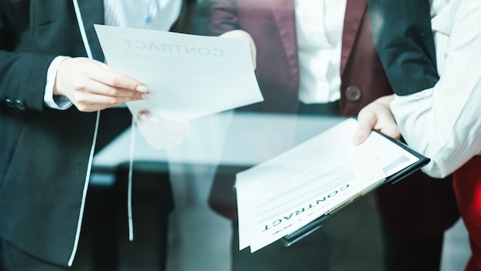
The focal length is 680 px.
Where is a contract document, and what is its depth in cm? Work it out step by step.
Pixel: (315, 182)
Edges: (238, 215), (404, 145)
Span in the image = √((404 - 238)² + (215 - 145)²) = 180 px
Physical span ≈ 22.1 cm
Distance = focal length · physical span / span in the image = 680 · 22.1 / 180 = 83.5 cm
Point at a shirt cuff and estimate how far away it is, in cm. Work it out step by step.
Pixel: (50, 88)
Edges: (54, 58), (56, 108)
Span in the image = √((56 - 54)² + (108 - 58)²) = 50 px
Physical span ≈ 6.0 cm
Distance = focal length · physical span / span in the image = 680 · 6.0 / 50 = 81.6 cm
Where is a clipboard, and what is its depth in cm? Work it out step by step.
Pixel: (347, 202)
Edges: (284, 245), (418, 153)
Span in the image = √((418 - 284)² + (245 - 153)²) = 163 px
Physical span ≈ 18.1 cm
Distance = focal length · physical span / span in the image = 680 · 18.1 / 163 = 75.5 cm
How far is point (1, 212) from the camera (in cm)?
90.6
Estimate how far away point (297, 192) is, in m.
0.823
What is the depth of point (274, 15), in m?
0.903
